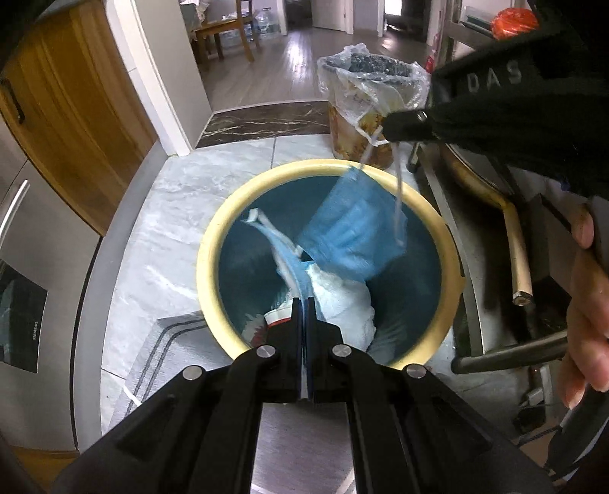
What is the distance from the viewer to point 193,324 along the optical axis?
0.26 meters

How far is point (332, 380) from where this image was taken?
0.225 feet

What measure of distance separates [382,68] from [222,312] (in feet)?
2.28

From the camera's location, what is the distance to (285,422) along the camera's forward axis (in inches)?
6.67

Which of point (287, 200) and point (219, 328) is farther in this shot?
point (287, 200)

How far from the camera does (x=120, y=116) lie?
0.46 m

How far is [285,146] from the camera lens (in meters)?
0.71

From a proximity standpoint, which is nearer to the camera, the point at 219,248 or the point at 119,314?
the point at 219,248

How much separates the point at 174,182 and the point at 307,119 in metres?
0.53

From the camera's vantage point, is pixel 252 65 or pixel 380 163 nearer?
pixel 380 163

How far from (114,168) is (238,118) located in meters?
0.55

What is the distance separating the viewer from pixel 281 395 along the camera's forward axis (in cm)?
6.5

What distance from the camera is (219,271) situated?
218 millimetres

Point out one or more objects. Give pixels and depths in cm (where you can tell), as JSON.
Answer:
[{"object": "blue pleated face mask", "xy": [350, 228]}, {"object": "cream-rimmed teal bin", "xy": [213, 243], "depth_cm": 22.0}]

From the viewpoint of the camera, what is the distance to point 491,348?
0.882ft

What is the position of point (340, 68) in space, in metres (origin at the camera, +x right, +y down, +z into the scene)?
(0.082, -0.376, 0.378)

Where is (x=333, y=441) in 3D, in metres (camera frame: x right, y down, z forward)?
(0.029, 0.174, 0.157)

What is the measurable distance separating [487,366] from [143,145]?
3.442 feet
